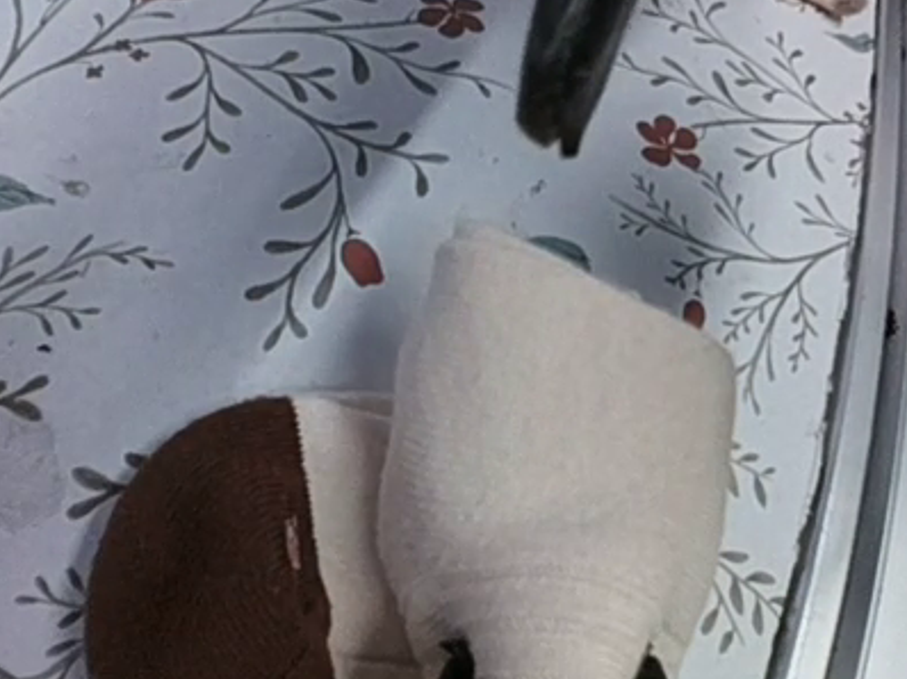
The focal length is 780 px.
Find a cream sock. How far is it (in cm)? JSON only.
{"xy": [561, 431], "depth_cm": 9.4}
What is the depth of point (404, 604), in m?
0.092
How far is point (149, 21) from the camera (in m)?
0.150
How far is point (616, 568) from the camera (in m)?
0.085
